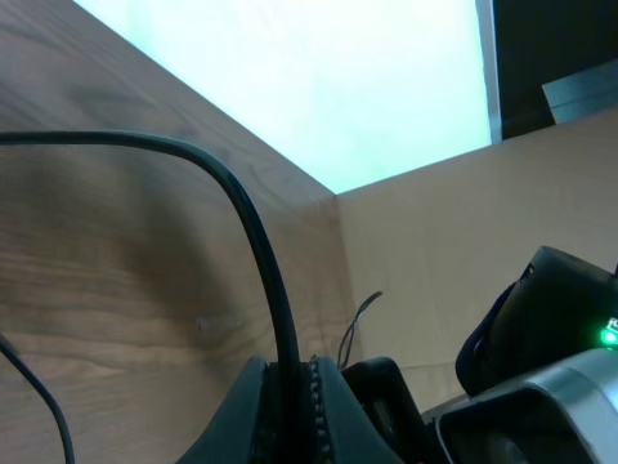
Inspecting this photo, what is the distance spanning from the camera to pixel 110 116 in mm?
401

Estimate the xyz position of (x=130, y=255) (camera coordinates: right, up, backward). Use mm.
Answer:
(-167, -22, -383)

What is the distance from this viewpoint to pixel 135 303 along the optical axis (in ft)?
1.235

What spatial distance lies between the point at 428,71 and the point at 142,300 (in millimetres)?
501

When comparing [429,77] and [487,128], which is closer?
[429,77]

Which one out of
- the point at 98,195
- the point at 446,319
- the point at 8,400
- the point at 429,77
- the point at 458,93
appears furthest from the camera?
the point at 446,319

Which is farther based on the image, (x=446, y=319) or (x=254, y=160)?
(x=446, y=319)

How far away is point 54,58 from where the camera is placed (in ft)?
1.171

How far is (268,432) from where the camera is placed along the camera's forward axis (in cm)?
7.1

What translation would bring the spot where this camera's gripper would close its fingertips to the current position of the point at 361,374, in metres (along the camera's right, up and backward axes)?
(0.021, -0.011, -0.039)

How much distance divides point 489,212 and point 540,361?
76.9 centimetres

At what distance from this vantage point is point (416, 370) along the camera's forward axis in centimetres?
86.0

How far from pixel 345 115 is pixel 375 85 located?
0.078m

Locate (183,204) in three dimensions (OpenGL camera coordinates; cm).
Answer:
(-14.4, 3.2, -47.4)

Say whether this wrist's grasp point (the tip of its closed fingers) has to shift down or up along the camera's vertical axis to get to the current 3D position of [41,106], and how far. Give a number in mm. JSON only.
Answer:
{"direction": "up", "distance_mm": 138}

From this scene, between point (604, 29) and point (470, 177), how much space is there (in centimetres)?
32.6

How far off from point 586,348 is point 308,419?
0.116 meters

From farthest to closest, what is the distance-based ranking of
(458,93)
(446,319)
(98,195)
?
(446,319) > (458,93) > (98,195)

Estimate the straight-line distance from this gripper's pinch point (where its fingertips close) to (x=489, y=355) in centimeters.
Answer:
11.0

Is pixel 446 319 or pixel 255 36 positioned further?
pixel 446 319

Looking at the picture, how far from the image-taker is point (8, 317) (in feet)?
0.893

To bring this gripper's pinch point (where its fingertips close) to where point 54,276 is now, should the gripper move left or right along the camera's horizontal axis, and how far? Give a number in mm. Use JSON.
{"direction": "left", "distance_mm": 190}

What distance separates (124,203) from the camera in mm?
392

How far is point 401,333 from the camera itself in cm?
88.7

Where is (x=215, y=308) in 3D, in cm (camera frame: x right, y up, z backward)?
(-10.9, -8.9, -48.3)

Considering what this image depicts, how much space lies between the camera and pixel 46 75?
0.346 meters

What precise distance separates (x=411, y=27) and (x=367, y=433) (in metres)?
0.553
